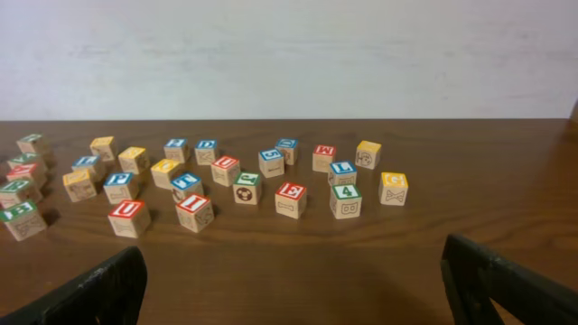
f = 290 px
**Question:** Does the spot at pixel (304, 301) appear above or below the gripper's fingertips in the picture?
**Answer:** below

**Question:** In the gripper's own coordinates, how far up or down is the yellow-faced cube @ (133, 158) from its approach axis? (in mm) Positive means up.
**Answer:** -106

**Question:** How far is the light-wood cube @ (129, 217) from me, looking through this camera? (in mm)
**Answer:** 323

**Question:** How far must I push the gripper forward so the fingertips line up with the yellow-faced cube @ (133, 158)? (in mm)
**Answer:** 325

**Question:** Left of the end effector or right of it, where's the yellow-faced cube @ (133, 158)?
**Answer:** left

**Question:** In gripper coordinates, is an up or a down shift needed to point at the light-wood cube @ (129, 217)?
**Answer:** down

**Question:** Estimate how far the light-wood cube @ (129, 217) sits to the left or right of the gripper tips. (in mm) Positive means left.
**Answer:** 175

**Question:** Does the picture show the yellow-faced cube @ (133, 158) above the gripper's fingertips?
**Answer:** yes

